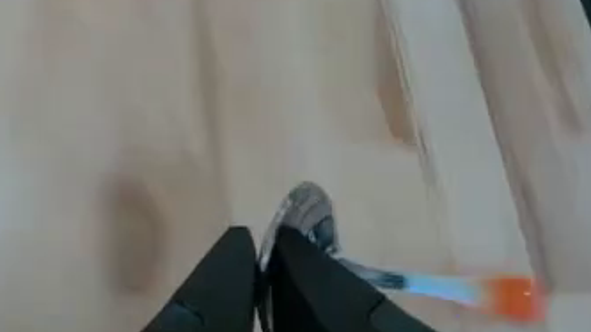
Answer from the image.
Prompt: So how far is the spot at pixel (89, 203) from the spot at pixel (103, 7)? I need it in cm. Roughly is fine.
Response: 6 cm

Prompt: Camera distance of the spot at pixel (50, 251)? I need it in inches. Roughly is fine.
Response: 5 in

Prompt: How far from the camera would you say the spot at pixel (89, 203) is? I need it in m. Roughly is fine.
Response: 0.15 m

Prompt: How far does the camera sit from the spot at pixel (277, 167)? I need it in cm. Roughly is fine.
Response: 18 cm

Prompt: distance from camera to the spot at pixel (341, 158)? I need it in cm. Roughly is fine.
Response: 20 cm

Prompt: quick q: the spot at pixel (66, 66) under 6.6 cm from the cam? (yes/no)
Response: No

